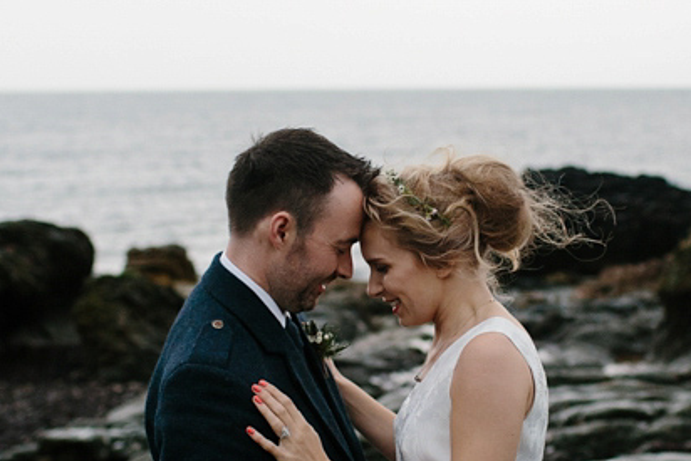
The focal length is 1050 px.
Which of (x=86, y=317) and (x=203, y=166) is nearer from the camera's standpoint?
(x=86, y=317)

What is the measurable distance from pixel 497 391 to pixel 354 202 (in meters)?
0.74

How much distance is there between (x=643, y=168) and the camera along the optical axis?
2336 inches

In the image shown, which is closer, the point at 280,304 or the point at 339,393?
the point at 280,304

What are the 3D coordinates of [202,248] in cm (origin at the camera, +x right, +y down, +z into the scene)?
(-449, 60, 3352)

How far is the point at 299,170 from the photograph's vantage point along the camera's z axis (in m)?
3.20

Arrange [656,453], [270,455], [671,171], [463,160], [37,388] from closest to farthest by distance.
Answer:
[270,455], [463,160], [656,453], [37,388], [671,171]

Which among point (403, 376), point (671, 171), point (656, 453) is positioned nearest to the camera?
point (656, 453)

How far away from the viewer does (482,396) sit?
3.05 m

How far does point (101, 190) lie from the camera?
164 ft

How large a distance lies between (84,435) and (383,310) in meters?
7.75

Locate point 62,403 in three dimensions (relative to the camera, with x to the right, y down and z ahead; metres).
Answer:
(-4.02, 2.48, 15.29)

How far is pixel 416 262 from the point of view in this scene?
3.33 metres

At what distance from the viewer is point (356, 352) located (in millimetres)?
14637

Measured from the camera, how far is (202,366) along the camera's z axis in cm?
289

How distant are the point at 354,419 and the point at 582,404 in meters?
8.04

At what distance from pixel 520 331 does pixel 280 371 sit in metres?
0.77

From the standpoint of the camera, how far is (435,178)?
3351mm

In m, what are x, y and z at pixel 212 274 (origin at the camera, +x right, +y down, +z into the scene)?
(-0.40, 0.13, 3.22)

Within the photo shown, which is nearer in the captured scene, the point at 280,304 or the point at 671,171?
the point at 280,304

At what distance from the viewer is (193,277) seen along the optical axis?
22139 mm

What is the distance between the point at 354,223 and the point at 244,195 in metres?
0.36

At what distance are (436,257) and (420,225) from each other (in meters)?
0.12
